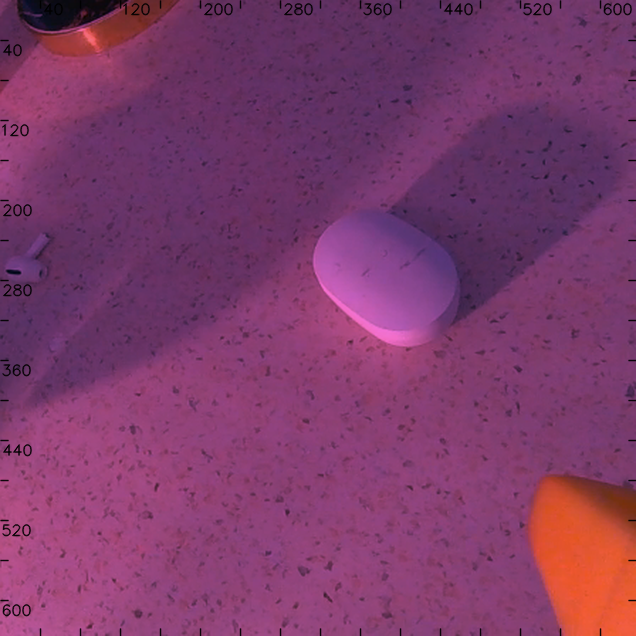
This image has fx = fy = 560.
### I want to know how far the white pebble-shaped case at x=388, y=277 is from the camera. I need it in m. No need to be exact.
0.20

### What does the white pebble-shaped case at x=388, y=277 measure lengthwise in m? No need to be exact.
0.06

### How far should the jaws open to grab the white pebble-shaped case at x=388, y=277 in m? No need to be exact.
0.04

